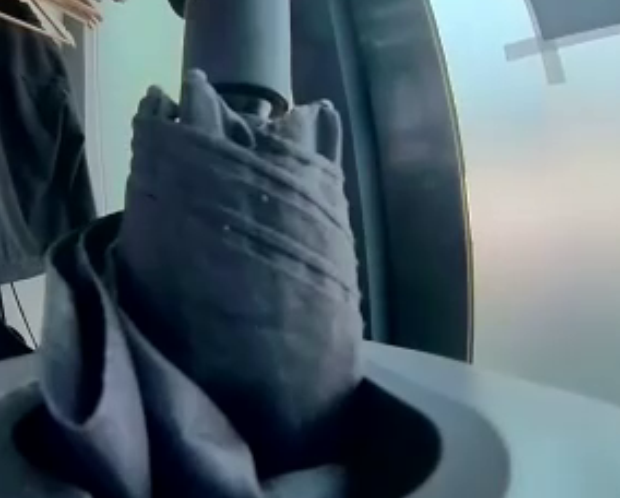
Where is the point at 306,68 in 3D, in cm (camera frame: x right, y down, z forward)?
(0.3, -21.9, 36.8)

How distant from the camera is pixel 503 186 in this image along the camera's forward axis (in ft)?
1.185

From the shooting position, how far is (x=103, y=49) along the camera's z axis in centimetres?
75.1

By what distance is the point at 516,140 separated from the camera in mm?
341

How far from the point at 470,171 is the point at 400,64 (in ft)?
0.498

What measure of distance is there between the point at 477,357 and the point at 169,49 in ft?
2.655

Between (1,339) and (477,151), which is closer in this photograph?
(477,151)

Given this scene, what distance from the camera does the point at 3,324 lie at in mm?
650

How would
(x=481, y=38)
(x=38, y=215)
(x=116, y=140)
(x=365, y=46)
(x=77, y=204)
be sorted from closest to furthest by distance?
(x=481, y=38) → (x=365, y=46) → (x=38, y=215) → (x=77, y=204) → (x=116, y=140)

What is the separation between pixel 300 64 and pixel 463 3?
217 mm

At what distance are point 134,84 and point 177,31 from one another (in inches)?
8.29

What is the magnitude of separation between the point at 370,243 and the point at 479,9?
30.4 centimetres

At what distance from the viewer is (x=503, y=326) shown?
39.7cm

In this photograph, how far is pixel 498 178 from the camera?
14.20 inches

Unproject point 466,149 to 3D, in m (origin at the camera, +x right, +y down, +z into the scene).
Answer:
(0.186, -0.107, 0.370)

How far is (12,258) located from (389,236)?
2.204 feet

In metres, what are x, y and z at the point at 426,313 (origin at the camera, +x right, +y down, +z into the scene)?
(0.144, 0.081, 0.422)

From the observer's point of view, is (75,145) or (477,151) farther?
(75,145)

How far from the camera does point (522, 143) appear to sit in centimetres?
33.7

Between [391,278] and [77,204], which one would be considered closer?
[391,278]

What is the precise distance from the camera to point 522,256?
368mm

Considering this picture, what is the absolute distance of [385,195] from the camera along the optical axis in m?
0.411

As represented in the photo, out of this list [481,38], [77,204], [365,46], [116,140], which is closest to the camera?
[481,38]
